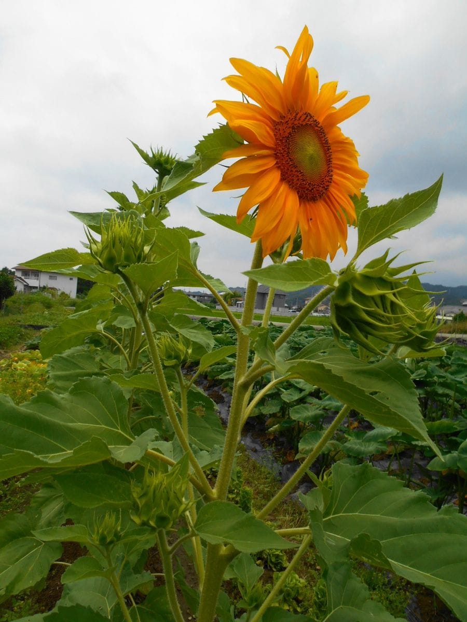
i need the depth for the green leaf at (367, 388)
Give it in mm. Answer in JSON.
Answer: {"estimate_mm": 548}
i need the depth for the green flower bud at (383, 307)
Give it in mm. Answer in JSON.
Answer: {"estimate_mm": 569}
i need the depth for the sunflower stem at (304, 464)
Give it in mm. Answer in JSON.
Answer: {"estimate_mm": 699}
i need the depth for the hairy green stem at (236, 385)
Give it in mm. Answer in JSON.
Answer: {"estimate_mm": 674}
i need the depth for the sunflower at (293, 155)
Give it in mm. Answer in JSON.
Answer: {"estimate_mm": 688}
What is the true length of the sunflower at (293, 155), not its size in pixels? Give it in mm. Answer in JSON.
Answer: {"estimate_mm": 244}
